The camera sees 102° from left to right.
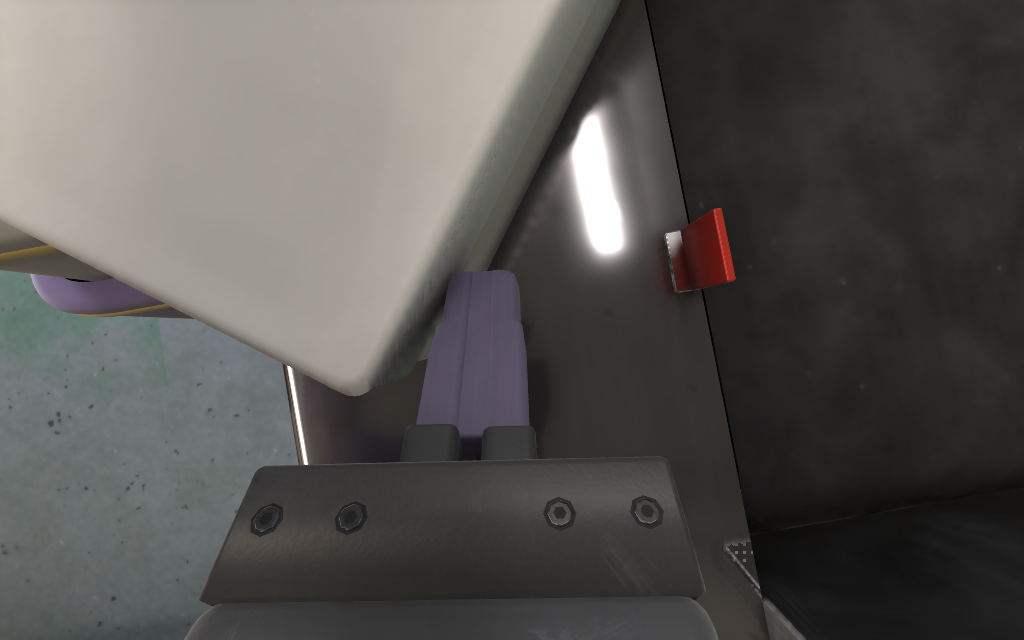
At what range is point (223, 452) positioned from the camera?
0.905m

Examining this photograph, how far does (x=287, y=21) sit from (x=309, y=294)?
0.223 feet

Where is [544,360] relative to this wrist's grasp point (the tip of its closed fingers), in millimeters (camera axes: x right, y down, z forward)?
(25, 30, 89)

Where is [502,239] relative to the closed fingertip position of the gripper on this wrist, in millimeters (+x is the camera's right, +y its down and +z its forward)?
(3, -34, 91)

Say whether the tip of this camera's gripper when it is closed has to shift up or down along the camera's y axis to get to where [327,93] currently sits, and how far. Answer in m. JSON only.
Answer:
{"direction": "up", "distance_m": 0.047}

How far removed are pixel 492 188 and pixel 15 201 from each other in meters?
0.119

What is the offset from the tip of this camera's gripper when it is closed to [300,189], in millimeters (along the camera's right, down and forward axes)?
(-43, -23, -27)

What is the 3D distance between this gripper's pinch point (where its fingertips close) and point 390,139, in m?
0.050

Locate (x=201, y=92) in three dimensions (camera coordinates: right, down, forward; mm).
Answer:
(-77, -56, 104)

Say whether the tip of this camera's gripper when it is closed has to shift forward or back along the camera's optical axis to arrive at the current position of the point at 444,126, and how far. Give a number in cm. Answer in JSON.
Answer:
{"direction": "back", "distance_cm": 2.8}

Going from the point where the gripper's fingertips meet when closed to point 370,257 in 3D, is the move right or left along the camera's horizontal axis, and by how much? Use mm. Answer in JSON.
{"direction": "left", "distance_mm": 26}

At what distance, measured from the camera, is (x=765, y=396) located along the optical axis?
0.218 metres

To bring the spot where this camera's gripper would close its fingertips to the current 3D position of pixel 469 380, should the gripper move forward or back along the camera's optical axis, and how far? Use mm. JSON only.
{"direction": "back", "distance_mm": 35}

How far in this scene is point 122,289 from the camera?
1.292 feet

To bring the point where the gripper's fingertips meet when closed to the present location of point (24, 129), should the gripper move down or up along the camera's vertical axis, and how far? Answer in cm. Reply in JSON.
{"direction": "up", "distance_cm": 3.9}

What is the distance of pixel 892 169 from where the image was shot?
220 millimetres

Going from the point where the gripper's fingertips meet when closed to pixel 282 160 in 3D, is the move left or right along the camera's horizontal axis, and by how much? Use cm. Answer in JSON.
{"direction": "left", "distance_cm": 4.8}

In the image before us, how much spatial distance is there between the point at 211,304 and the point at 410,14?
0.086 meters

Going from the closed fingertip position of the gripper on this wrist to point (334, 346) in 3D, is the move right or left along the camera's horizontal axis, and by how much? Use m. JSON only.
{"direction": "left", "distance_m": 0.035}

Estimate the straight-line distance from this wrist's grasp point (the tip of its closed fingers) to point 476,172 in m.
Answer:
0.039
